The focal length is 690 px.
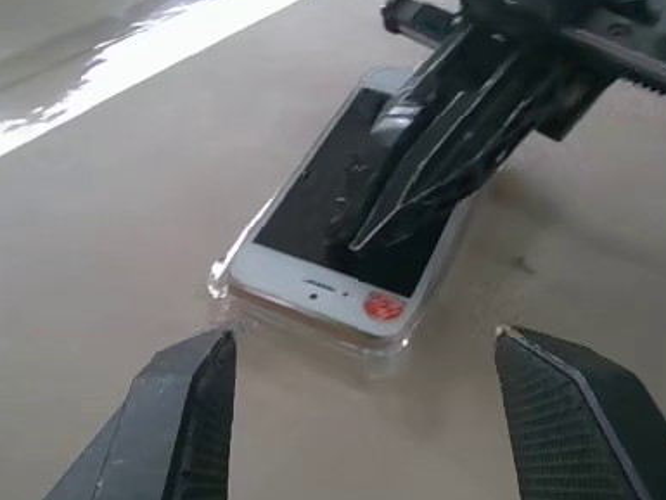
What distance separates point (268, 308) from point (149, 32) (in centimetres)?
15.8

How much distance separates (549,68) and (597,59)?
0.013 meters

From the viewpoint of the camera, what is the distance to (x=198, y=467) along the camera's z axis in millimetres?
69

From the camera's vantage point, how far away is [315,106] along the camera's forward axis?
258mm

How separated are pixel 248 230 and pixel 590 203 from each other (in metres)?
0.115

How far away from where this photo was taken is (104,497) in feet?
0.204

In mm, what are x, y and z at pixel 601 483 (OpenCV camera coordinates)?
(27, 24, 69)

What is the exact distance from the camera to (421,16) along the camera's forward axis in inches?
8.81

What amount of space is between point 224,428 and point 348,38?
0.239 metres

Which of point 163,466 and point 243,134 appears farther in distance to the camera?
point 243,134

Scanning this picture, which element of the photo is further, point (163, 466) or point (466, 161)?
point (466, 161)

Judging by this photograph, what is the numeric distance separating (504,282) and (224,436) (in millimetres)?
135

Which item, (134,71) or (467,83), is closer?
(467,83)

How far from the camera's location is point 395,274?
0.190 m

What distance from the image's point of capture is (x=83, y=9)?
29.4 cm

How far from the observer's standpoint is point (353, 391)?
0.553ft

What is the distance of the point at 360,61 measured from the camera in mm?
284

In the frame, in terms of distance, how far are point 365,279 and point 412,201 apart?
24mm

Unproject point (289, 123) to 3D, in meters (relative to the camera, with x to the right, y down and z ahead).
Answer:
(-0.016, -0.045, 0.249)

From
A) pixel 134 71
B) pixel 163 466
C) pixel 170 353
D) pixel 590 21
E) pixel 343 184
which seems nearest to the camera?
pixel 163 466

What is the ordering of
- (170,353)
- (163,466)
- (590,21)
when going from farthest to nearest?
(590,21) → (170,353) → (163,466)

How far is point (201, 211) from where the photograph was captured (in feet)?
0.694

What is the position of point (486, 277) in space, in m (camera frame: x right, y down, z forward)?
(0.045, 0.009, 0.203)
